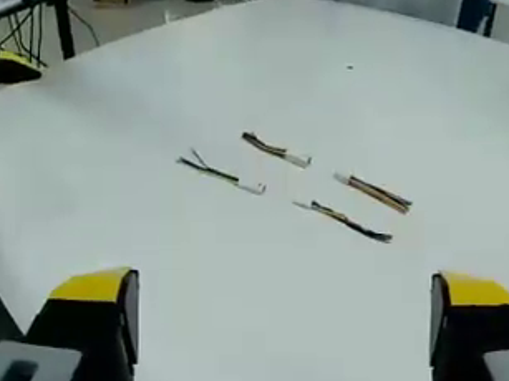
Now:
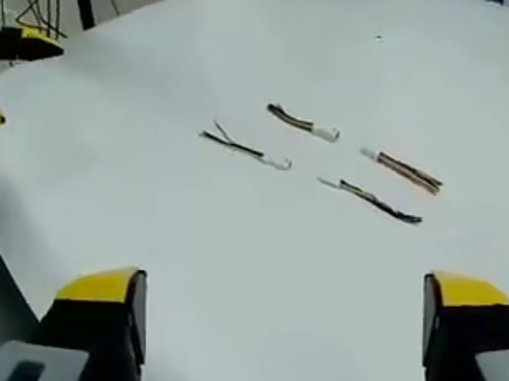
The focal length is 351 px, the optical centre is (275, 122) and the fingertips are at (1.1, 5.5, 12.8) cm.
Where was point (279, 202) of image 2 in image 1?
[253, 226]
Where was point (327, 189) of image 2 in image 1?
[300, 211]
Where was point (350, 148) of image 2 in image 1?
[322, 173]
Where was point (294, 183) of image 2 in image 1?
[268, 206]
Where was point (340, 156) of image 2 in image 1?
[312, 180]
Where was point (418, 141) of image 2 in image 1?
[388, 165]
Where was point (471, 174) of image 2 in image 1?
[441, 194]
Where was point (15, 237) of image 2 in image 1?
[0, 260]
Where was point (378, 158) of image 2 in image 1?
[350, 182]
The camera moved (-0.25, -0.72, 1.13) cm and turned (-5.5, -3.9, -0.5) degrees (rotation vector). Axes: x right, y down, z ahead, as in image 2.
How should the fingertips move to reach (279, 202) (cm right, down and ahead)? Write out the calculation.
Match in image 1: (253, 226)
Lens distortion: too large to triangulate
Estimated depth ≈ 27.8 cm
Right of the camera ≈ 0.3 cm
Down from the camera ≈ 6.5 cm
From the fingertips = (right, down, depth) - fingertips = (0.3, 6.5, 27.8) - (1.1, 5.5, 12.8) = (-0.8, 1.0, 15.0) cm
Would the fingertips close on that exact spot? no
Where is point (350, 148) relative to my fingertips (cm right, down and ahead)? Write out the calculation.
Match in image 1: (322, 173)
Lens distortion: small
With the camera's turn undone = (322, 173) rotated by (5.5, 3.9, 0.5) degrees = (346, 140)
Shift in y = 140 - 148 = -8 px, too small to triangulate
Estimated depth ≈ 33.4 cm
Right of the camera ≈ 7.3 cm
Down from the camera ≈ 2.5 cm
From the fingertips = (right, down, depth) - fingertips = (7.3, 2.5, 33.4) - (1.1, 5.5, 12.8) = (6.2, -3.0, 20.6) cm
Would the fingertips close on that exact spot? no
